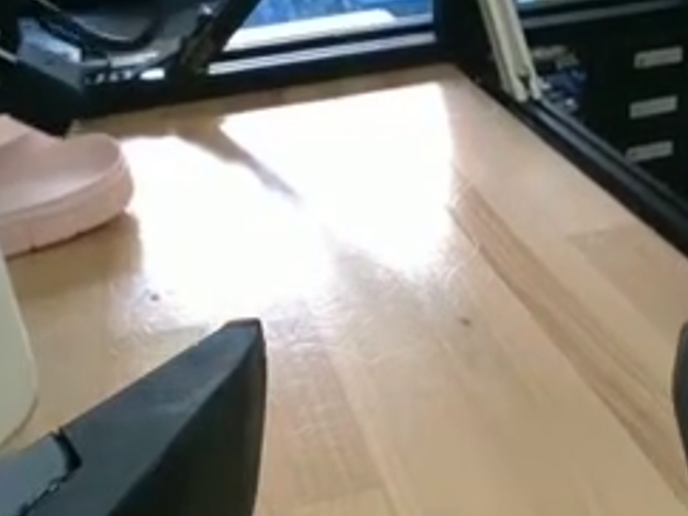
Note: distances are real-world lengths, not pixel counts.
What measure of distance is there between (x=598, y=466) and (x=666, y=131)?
0.551 metres

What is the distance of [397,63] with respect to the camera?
74.0 centimetres

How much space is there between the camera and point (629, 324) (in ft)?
1.354

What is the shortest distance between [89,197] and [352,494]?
262mm

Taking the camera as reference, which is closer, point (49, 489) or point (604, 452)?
point (49, 489)

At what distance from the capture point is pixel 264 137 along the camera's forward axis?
0.638 meters

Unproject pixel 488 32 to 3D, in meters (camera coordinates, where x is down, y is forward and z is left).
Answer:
(-0.174, 0.696, -0.112)

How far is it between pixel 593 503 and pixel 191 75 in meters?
0.486

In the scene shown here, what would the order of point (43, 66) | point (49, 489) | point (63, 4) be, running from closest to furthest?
point (49, 489) < point (43, 66) < point (63, 4)

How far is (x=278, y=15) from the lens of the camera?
0.778 meters

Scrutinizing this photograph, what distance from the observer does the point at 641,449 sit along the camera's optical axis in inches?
13.52

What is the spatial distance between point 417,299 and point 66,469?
37.9cm

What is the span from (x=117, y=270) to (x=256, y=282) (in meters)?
0.078

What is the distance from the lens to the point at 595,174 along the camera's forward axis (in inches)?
21.64

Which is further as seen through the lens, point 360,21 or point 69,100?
point 360,21

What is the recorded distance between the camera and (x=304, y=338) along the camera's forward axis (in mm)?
423

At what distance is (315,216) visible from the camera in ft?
1.732

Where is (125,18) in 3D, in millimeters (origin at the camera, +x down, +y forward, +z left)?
(-246, 935, 222)

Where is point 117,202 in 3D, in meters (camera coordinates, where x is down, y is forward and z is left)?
(-0.032, 0.531, 0.129)

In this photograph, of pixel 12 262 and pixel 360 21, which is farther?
pixel 360 21

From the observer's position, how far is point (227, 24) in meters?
0.694

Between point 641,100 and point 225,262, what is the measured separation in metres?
0.472

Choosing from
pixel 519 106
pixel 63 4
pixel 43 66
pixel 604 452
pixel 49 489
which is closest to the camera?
pixel 49 489
